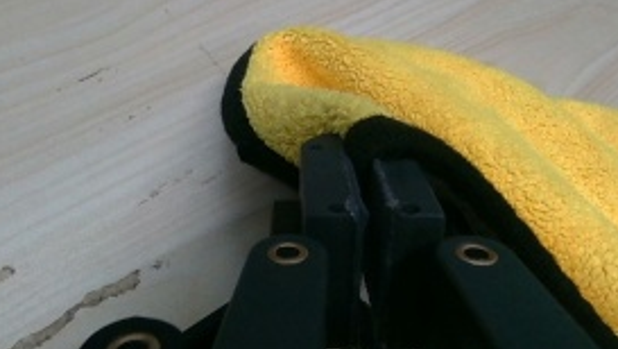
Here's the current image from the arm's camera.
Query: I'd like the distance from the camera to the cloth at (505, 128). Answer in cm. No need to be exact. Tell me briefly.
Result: The depth at the cloth at (505, 128) is 18 centimeters.
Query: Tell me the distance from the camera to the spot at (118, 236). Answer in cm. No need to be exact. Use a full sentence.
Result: From the viewpoint of this photo, the spot at (118, 236) is 16 centimeters away.
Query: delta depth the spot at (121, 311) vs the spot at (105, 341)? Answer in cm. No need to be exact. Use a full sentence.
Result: The camera's distance to the spot at (121, 311) is greater than its distance to the spot at (105, 341) by 9 centimeters.
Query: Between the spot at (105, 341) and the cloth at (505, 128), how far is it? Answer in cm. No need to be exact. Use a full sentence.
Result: The actual distance between the cloth at (505, 128) and the spot at (105, 341) is close to 15 centimeters.
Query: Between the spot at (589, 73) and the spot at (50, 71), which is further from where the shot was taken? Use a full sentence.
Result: Looking at the spot at (50, 71) and the spot at (589, 73), the one further back is the spot at (589, 73).
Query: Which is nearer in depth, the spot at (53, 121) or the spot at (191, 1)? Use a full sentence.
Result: Comparing how far the spot at (53, 121) and the spot at (191, 1) are from the camera, the nearer is the spot at (53, 121).
